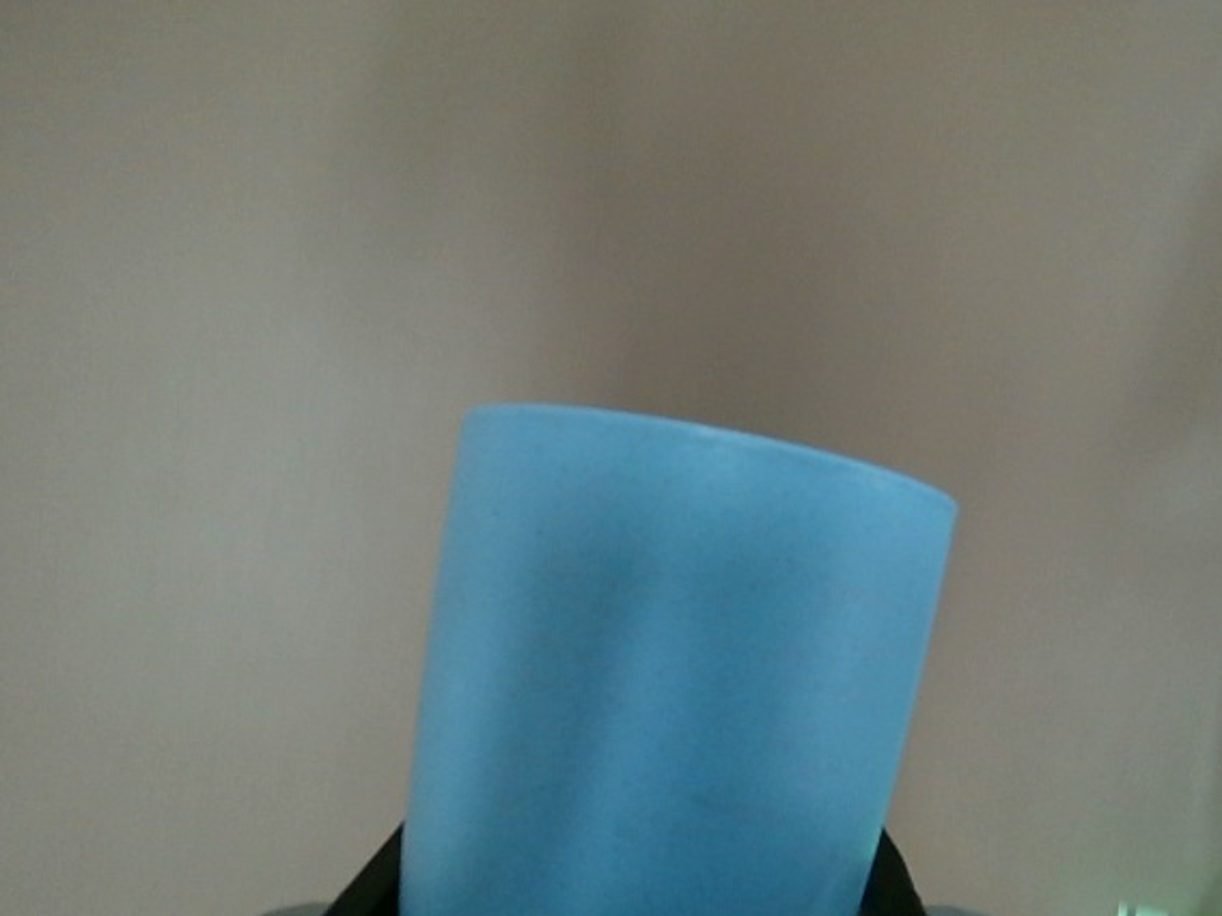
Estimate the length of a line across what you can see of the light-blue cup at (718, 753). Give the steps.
True size ~ 6.6 cm
Edge pixels: (420, 709), (894, 779)
Apparent size = sqrt((894 - 420)**2 + (779 - 709)**2) = 479 px
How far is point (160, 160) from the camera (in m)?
0.38
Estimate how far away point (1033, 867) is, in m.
0.54
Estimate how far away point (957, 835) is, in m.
0.52
